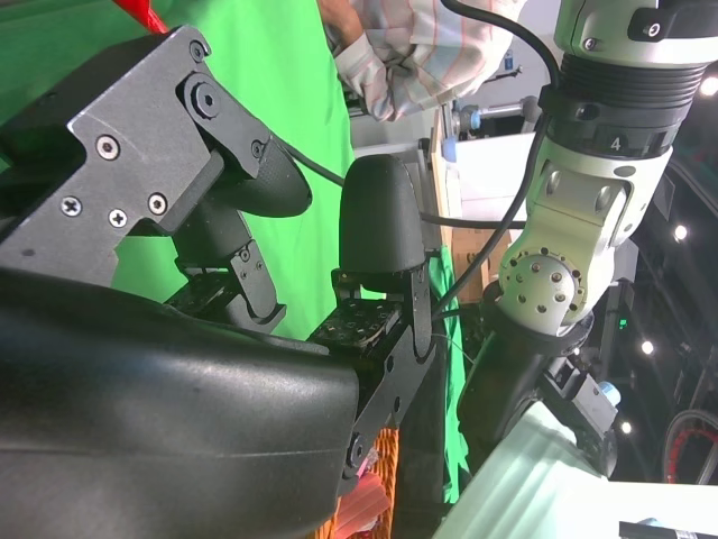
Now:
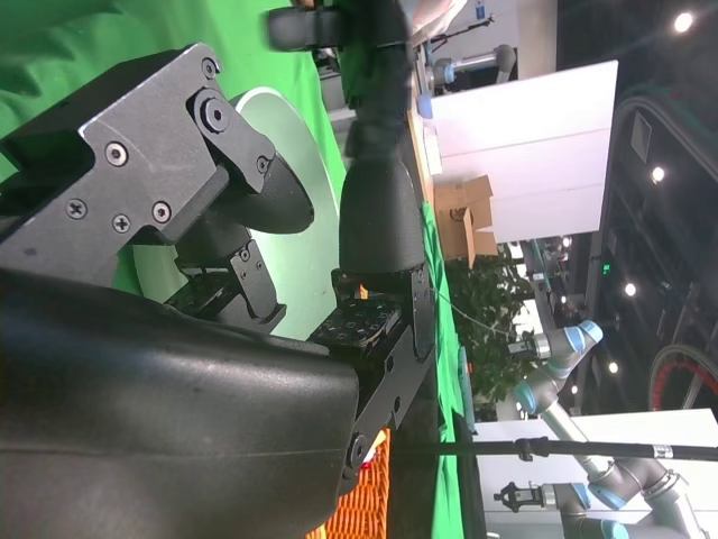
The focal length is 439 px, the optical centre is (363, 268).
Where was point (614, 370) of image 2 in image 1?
[627, 430]
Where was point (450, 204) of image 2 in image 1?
[468, 248]
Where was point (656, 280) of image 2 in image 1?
[675, 340]
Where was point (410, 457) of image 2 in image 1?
[410, 514]
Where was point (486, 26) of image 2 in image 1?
[513, 77]
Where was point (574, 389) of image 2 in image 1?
hidden
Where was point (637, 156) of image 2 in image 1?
[660, 213]
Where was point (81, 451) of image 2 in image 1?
on the gripper
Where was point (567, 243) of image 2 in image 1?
hidden
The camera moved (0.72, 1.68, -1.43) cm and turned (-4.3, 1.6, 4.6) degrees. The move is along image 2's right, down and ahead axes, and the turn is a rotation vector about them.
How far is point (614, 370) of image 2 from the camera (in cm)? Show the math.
Same point in image 1: (627, 430)
Lens distortion: small
Corrected for the turn = (627, 430) rotated by (4.3, -1.6, -4.6) degrees = (615, 371)
Shift in x = 615 − 614 = 1 px, too small to triangulate
Depth by eye ≈ 452.3 cm
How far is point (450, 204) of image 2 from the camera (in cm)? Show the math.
Same point in image 1: (468, 248)
Lens distortion: small
Corrected for the turn = (468, 248) rotated by (4.3, -1.6, -4.6) degrees = (453, 207)
Shift in x = 453 − 450 = 3 px, too small to triangulate
Depth by eye ≈ 224.4 cm
